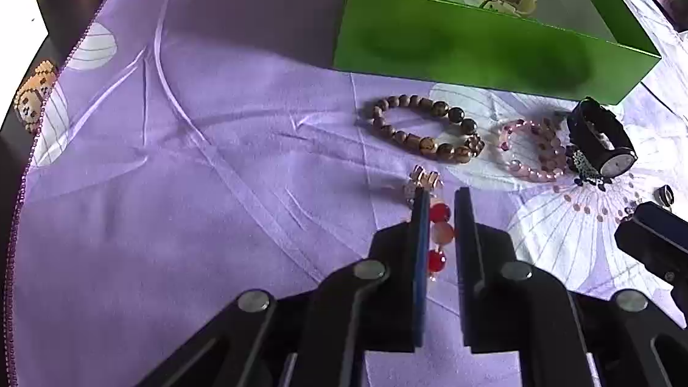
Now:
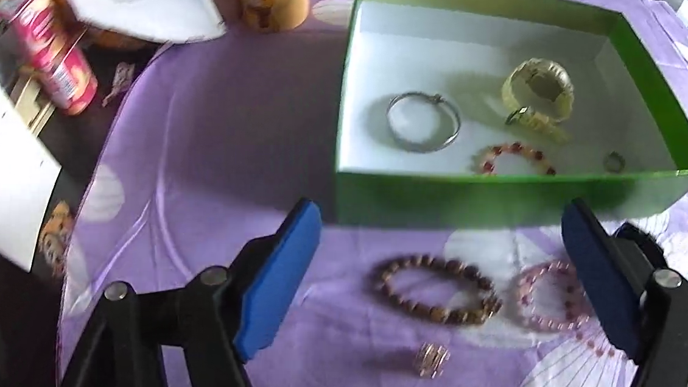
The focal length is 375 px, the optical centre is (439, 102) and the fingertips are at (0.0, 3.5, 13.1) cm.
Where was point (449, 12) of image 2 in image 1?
out of view
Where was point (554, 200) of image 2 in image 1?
[523, 69]
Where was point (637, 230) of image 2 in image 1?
[597, 105]
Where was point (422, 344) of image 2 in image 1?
[414, 169]
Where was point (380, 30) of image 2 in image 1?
out of view
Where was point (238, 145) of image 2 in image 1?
[238, 5]
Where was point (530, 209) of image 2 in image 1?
[502, 75]
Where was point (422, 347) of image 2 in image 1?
[415, 170]
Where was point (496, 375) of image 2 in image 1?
[484, 212]
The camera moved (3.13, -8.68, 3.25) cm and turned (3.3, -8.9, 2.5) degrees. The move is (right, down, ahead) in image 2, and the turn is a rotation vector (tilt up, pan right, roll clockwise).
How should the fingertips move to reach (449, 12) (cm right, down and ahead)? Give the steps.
In image 1: out of view, so can't triangulate
Estimated depth ~ 35.3 cm
Right of the camera = (x - centre x) * depth / focal length = (449 - 439) * 35.3 / 375 = 0.9 cm
Down from the camera = (y - centre y) * depth / focal length = (12 - 102) * 35.3 / 375 = -8.5 cm
From the fingertips = (right, down, depth) - fingertips = (0.9, -8.5, 35.3) - (0.0, 3.5, 13.1) = (0.9, -12.0, 22.2) cm
If I closed now, would that point be between the fingertips? no
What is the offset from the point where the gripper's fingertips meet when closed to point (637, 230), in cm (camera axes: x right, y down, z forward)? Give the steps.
In image 1: (597, 105)
Lens distortion: too large to triangulate
Estimated depth ~ 25.1 cm
Right of the camera ~ 15.4 cm
Down from the camera ~ 10.0 cm
From the fingertips = (right, down, depth) - fingertips = (15.4, 10.0, 25.1) - (0.0, 3.5, 13.1) = (15.4, 6.5, 12.0) cm
If I closed now, would that point be between the fingertips? no
